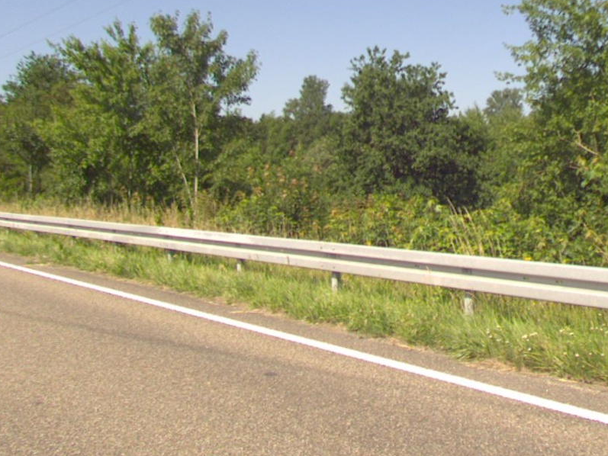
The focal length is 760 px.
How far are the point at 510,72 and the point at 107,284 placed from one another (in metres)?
7.06

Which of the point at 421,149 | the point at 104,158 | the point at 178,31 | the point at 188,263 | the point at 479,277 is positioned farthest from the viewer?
the point at 421,149

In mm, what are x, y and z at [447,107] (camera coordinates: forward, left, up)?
(38658, -7460, 6054)

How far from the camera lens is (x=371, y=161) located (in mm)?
35799

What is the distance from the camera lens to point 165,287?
1063 cm

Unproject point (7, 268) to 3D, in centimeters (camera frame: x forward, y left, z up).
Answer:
(1387, 502, -63)

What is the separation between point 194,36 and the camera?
23.1 metres

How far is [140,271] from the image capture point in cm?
1153

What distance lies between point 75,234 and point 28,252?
63.7 inches

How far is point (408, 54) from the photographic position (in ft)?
126

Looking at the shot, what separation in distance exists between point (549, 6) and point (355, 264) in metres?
7.41

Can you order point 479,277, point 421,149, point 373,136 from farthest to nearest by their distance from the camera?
point 373,136
point 421,149
point 479,277

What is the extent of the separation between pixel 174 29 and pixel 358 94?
17189 mm

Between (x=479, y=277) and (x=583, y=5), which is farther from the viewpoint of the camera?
(x=583, y=5)

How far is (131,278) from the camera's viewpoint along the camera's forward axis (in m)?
11.6

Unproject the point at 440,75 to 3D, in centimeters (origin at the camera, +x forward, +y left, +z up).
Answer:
(3719, -686, 745)

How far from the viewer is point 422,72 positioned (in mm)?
37336

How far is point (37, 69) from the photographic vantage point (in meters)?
57.4

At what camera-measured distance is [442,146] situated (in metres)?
34.3

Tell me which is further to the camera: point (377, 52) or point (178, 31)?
point (377, 52)

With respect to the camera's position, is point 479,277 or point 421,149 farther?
point 421,149

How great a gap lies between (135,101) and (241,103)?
162 inches

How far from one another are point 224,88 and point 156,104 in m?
2.26
